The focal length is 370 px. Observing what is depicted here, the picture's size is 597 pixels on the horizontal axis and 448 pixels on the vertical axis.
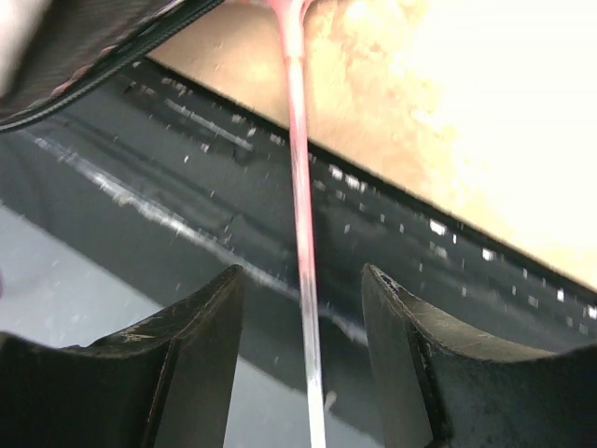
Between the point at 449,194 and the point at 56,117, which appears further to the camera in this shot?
the point at 56,117

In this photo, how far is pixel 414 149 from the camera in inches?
6.12

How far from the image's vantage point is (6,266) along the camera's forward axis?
0.22 metres

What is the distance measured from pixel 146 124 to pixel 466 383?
0.18 meters

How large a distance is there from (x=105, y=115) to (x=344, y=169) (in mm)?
123

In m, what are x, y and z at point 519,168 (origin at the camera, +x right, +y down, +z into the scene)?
(0.087, -0.025, 0.148)

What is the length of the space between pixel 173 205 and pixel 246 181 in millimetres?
42

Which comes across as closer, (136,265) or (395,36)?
(395,36)

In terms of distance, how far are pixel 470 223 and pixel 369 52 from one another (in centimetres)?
8.3

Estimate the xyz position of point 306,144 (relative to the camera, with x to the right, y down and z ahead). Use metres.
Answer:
(0.000, -0.038, 0.161)

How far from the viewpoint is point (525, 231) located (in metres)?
0.15

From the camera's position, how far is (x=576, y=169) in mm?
143

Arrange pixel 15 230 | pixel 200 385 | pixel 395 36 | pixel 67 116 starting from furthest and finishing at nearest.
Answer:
pixel 15 230 → pixel 67 116 → pixel 395 36 → pixel 200 385

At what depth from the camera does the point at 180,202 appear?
0.18m

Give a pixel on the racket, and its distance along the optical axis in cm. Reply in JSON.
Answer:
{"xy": [297, 140], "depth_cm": 16.0}

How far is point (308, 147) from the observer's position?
166mm

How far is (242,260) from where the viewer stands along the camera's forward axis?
18.1cm

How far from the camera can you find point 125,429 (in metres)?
0.06
